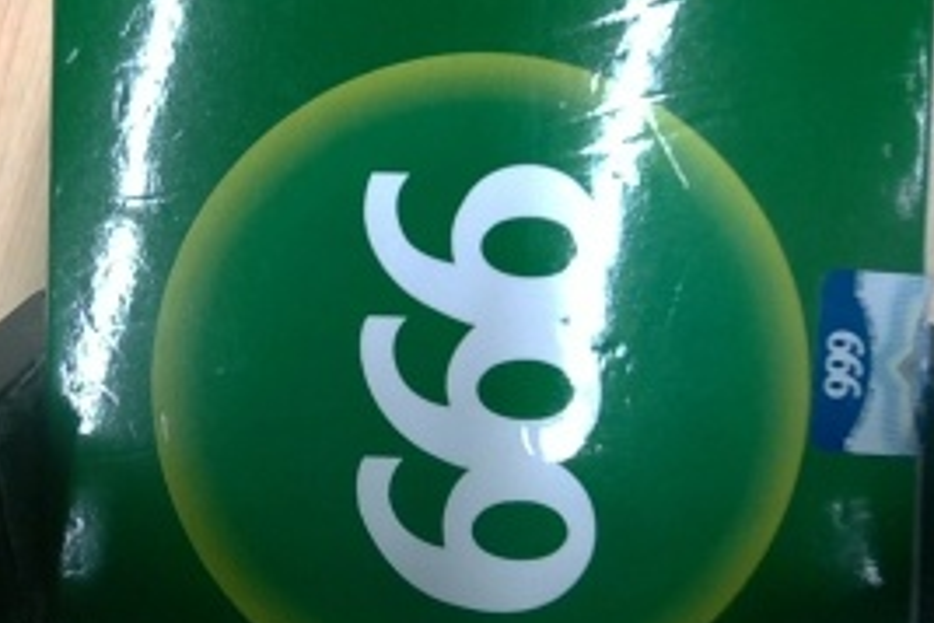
<question>Guess the length of the small blue label at 872,302.</question>
<answer>0.6 inches</answer>
<question>How far is the small blue label at 872,302 from where the picture was taken?
[A] 5.5 inches
[B] 2.5 inches
[C] 1.2 inches
[D] 0.5 inches</question>
<answer>B</answer>
